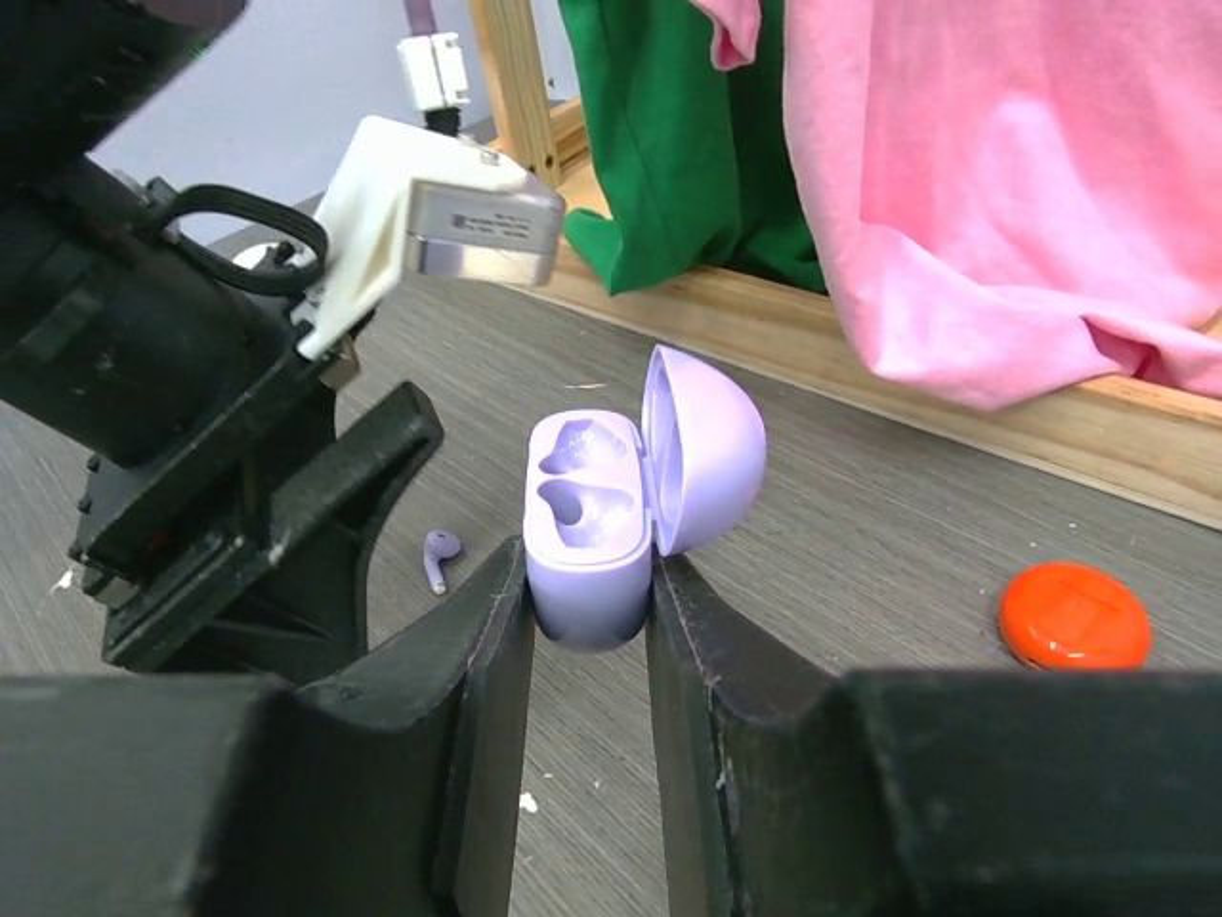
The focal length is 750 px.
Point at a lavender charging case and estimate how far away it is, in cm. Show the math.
Position in the image: (613, 491)
Edges: (531, 589), (726, 376)
Size in pixels = √((726 − 531)² + (589 − 376)²) = 289 px
Real size ≈ 4.6 cm
Depth = focal length × real size ÷ size in pixels = 750 × 4.6 ÷ 289 = 11.9 cm
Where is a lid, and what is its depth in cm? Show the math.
Position in the image: (701, 428)
Edges: (703, 363), (703, 543)
Size in pixels = 543 − 363 = 180 px
Real size ≈ 2.9 cm
Depth = focal length × real size ÷ size in pixels = 750 × 2.9 ÷ 180 = 12.1 cm
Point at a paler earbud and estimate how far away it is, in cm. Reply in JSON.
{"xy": [443, 545], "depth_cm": 35.3}
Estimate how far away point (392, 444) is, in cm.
18.0
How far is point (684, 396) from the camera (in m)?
0.12
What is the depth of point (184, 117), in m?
0.65
